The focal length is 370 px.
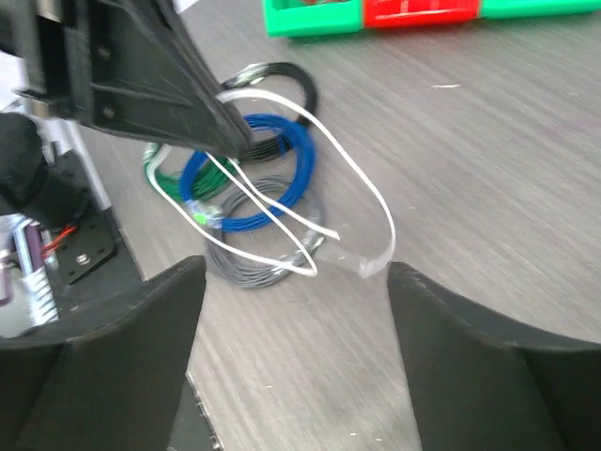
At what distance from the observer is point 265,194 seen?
15.17 inches

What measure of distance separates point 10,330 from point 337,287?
1.220 feet

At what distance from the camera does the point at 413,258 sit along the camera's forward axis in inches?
12.31

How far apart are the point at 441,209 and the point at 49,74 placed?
29.3 centimetres

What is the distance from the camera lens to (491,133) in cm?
34.2

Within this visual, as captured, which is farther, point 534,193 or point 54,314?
point 54,314

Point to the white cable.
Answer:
(362, 178)

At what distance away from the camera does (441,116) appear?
1.198ft

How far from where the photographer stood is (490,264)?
0.293m

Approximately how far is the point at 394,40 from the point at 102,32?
347 mm

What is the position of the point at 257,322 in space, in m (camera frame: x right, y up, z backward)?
(-0.039, -0.087, -0.328)

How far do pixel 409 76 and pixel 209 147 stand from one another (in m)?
0.285

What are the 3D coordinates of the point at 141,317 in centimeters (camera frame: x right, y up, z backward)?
(-3.9, -2.2, -8.9)

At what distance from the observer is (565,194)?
0.299 metres

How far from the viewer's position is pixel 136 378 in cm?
8.7

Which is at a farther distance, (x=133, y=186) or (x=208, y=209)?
(x=133, y=186)

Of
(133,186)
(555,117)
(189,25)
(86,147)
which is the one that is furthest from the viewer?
(189,25)

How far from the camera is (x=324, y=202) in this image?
36.2 cm
